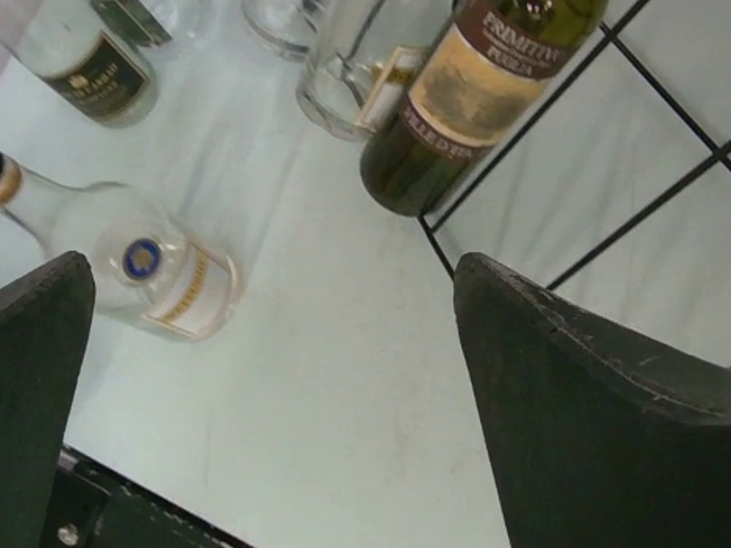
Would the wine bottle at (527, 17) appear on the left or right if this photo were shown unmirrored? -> Right
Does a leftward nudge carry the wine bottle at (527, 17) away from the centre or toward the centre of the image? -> Toward the centre
